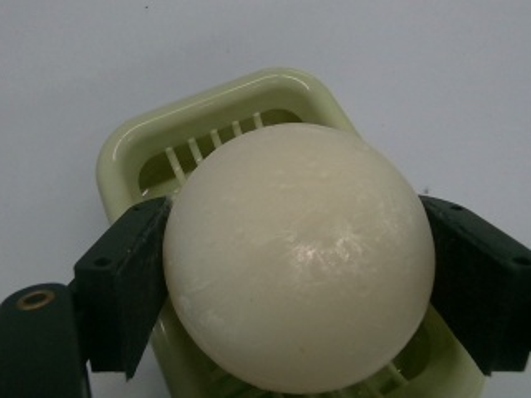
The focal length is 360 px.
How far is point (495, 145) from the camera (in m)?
0.157
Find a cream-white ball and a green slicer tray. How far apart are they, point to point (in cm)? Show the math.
Cream-white ball: at (297, 249), depth ≈ 7.1 cm
Green slicer tray: at (158, 145), depth ≈ 12.5 cm
Gap across the image ≈ 5.1 cm
Depth gap = 12.5 - 7.1 = 5.4 cm
Distance = sqrt(gap across the image^2 + depth gap^2) = sqrt(5.1^2 + 5.4^2) = 7.4 cm
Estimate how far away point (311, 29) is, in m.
0.178
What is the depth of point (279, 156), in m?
0.080
